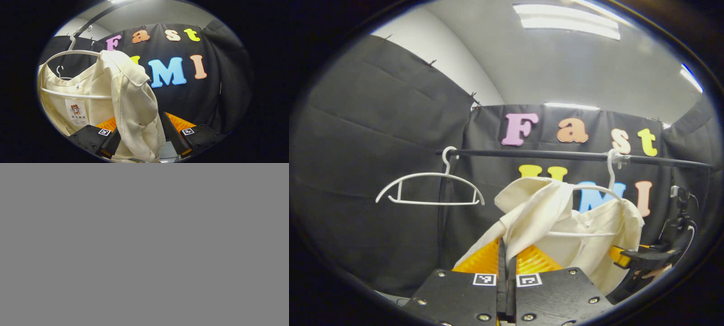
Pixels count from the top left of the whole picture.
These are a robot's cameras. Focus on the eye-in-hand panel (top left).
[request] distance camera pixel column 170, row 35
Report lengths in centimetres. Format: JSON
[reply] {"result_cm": 62.1}
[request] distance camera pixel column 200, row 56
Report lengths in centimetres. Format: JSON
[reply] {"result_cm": 57.1}
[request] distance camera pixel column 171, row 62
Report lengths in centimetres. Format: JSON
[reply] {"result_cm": 63.5}
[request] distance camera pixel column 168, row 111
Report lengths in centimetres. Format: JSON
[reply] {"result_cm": 66.9}
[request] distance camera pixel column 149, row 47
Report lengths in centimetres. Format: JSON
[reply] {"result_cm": 67.4}
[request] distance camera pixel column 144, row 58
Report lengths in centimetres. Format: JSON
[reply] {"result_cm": 68.7}
